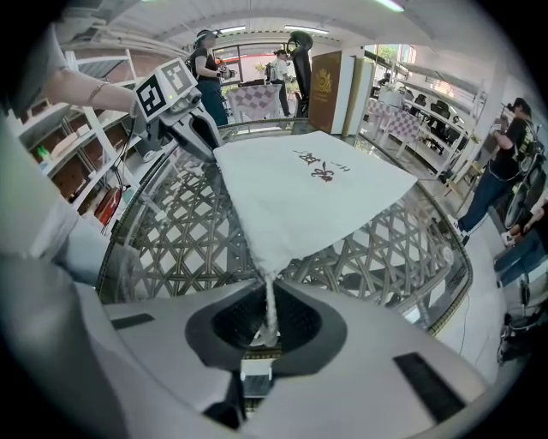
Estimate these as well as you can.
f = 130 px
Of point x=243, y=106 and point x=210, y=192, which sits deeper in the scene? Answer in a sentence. From the camera's viewpoint, the farther of point x=243, y=106 and point x=210, y=192 is point x=243, y=106.
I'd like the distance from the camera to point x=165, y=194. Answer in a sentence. The distance from the camera to point x=165, y=194 is 210 mm.
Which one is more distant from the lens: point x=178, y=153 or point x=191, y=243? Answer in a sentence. Of point x=178, y=153 and point x=191, y=243, the one farther from the camera is point x=178, y=153.
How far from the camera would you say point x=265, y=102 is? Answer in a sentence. Point x=265, y=102 appears at a camera distance of 1216 mm.
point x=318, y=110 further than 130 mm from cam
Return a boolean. true
